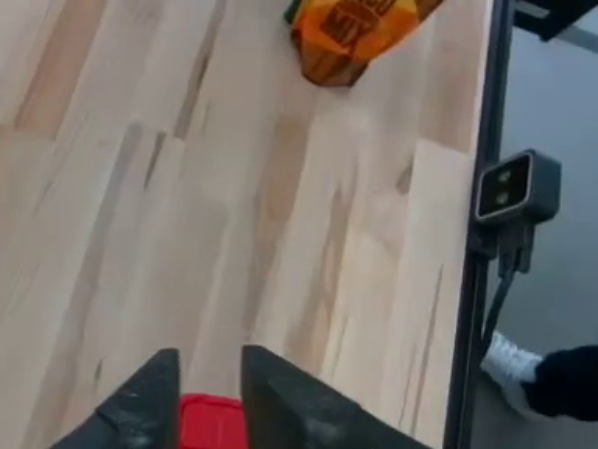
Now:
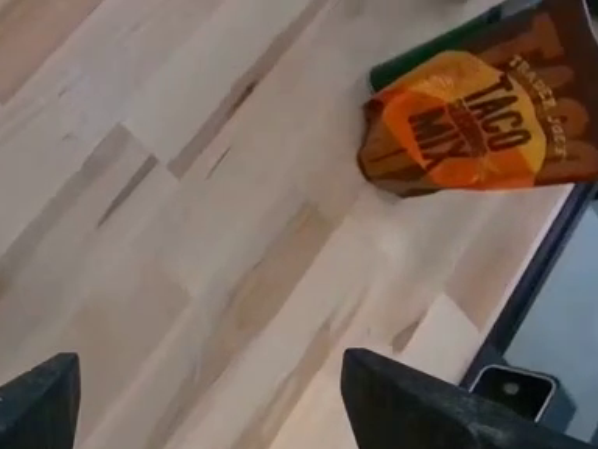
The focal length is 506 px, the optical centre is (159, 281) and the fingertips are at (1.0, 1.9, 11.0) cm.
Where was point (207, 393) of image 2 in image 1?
[270, 274]
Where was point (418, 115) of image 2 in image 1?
[324, 22]
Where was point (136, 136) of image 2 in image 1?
[144, 125]
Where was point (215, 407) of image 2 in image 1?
[281, 282]
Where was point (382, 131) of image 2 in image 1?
[308, 46]
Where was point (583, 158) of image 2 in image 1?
out of view
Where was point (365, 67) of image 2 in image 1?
[278, 15]
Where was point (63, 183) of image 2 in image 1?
[110, 172]
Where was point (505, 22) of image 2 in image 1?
out of view
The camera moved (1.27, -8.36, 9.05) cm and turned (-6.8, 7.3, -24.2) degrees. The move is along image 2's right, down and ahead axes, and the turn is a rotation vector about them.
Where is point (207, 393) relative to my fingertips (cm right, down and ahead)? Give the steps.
In image 1: (270, 274)
Lens distortion: small
With the camera's turn undone = (270, 274) rotated by (6.8, -7.3, 24.2) degrees = (212, 248)
Shift in y = 248 - 393 = -145 px
Pixels from centre = 248 - 281 = -33 px
Depth = (focal length × move down - pixels from centre × move ahead) / shift = (506 × (-8.36) - (-33) × 9.05) / (-145) = (-4230.16 - (-298.65)) / (-145) = -3931.51 / (-145) = 27.1 cm
Right of the camera = (x - centre x) × depth / focal length = (207 - 159) × 27.1 / 506 = 2.6 cm
Down from the camera = (y - centre y) × depth / focal length = (393 - 281) × 27.1 / 506 = 6.0 cm
From the fingertips = (right, down, depth) - fingertips = (2.6, 6.0, 27.1) - (1.0, 1.9, 11.0) = (1.6, 4.1, 16.1) cm
Would closing now pinch that exact spot? no
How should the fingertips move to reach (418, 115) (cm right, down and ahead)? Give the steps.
In image 1: (324, 22)
Lens distortion: small
With the camera's turn undone = (324, 22) rotated by (6.8, -7.3, 24.2) degrees = (368, 38)
Shift in y = 38 - 115 = -77 px
Pixels from centre = 38 - 281 = -243 px
Depth = (focal length × move down - pixels from centre × move ahead) / shift = (506 × (-8.36) - (-243) × 9.05) / (-77) = (-4230.16 - (-2199.15)) / (-77) = -2031.01 / (-77) = 26.4 cm
Right of the camera ≈ 13.7 cm
Down from the camera ≈ -8.7 cm
From the fingertips = (right, down, depth) - fingertips = (13.7, -8.7, 26.4) - (1.0, 1.9, 11.0) = (12.7, -10.6, 15.4) cm
Would closing now pinch that exact spot? no
